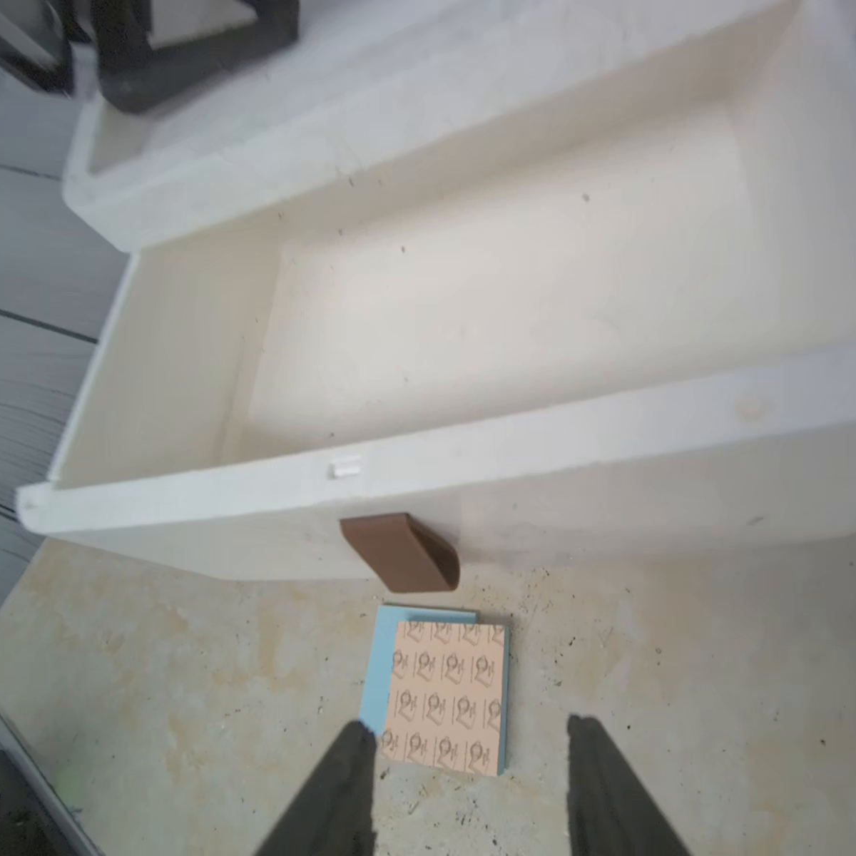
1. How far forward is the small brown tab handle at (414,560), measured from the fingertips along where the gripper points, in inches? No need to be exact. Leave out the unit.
2
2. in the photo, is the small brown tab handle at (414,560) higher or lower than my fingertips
higher
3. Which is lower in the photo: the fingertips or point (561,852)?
point (561,852)
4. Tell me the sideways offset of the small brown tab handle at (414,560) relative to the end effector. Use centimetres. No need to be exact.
2 left
